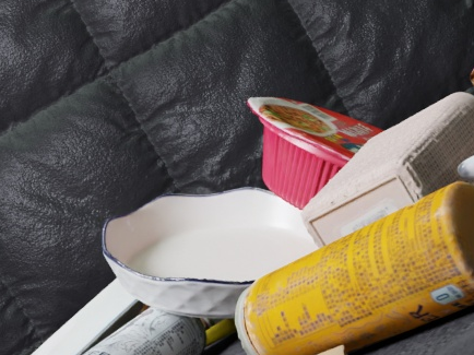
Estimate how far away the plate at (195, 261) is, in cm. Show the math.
Edge pixels: (109, 264), (316, 245)
Physical size ≈ 17.1 cm
Size in pixels = √((316 - 109)² + (264 - 245)²) = 208 px
Focal length ≈ 1000 px
Depth = focal length × physical size / size in pixels = 1000 × 17.1 / 208 = 82.2 cm
